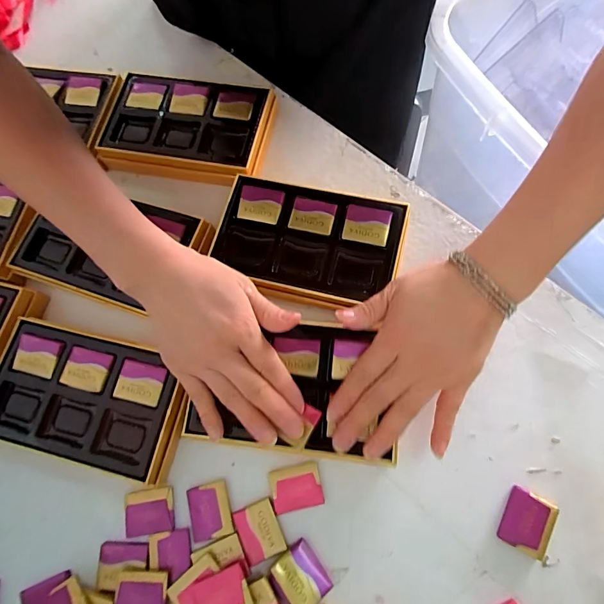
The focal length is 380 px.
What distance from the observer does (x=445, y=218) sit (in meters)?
0.36

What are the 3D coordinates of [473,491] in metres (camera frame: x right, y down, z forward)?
(0.132, 0.146, 0.289)

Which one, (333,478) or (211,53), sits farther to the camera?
(211,53)

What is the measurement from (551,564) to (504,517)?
4.1cm

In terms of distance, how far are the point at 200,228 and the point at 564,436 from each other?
0.35 m

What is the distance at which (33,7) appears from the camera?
50.2 centimetres

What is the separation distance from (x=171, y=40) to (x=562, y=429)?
0.58 metres

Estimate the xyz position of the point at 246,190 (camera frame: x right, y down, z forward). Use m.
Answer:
(-0.051, -0.102, 0.346)

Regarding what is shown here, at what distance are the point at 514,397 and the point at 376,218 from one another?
188 millimetres

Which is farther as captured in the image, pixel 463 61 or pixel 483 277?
pixel 463 61

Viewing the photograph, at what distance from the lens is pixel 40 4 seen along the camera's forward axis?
1.655 ft

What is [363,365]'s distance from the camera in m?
0.28

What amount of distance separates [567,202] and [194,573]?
36.9 cm

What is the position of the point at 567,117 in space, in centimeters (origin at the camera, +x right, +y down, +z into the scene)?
(18.0, -12.6, 25.6)

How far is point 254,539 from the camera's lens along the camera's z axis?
0.29m

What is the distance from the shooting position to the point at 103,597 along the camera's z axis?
11.23 inches

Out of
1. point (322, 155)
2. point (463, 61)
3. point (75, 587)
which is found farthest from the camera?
point (463, 61)

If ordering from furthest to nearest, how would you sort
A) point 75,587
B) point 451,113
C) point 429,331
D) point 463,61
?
point 451,113 > point 463,61 > point 75,587 > point 429,331

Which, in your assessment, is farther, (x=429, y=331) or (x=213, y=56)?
(x=213, y=56)

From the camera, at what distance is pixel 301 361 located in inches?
11.80

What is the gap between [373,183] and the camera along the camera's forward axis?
379 millimetres

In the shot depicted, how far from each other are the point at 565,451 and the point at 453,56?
434mm

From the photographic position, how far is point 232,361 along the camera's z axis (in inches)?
10.43
